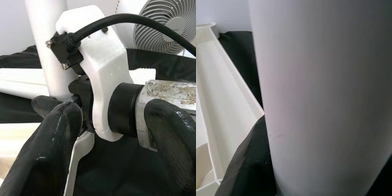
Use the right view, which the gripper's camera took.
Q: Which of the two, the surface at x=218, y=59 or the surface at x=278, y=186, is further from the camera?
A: surface at x=218, y=59
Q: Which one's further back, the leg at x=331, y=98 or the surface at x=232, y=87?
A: surface at x=232, y=87
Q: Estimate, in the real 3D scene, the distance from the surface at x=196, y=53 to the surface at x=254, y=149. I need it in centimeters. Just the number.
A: 31.6
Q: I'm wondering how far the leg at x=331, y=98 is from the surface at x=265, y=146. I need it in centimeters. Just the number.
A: 3.2
